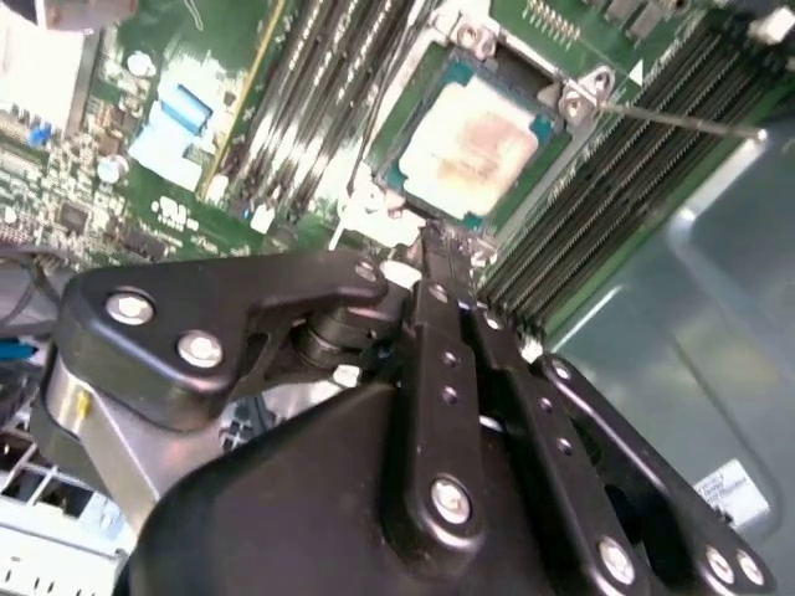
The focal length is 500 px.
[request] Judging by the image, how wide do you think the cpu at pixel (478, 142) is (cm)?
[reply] 4.3 centimeters
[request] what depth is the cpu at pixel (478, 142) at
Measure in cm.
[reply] 18.5 centimeters
